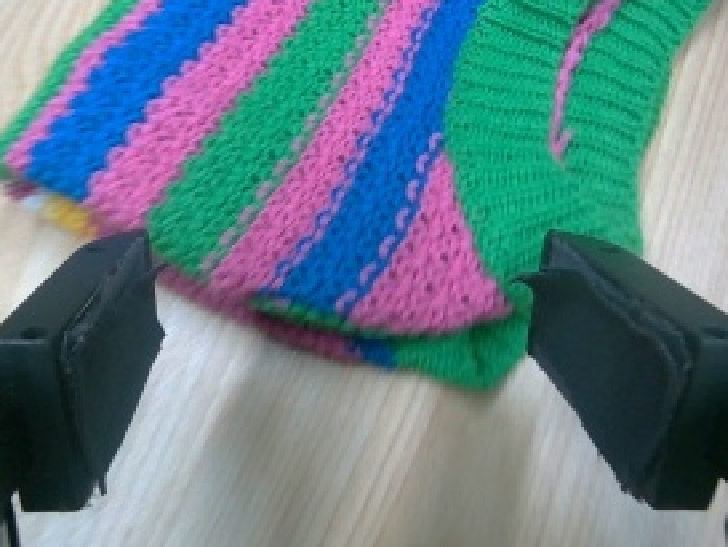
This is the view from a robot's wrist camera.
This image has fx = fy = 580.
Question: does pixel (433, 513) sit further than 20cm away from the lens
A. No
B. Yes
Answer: A. No

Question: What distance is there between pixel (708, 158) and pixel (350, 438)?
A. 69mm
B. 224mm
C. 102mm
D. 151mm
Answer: C. 102mm

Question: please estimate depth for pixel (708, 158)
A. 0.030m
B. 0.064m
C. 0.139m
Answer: C. 0.139m

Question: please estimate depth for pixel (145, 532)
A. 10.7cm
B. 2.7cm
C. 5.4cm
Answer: A. 10.7cm

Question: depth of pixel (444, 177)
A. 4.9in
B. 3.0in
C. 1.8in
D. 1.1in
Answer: A. 4.9in

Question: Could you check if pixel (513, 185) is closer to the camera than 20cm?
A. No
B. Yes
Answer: B. Yes

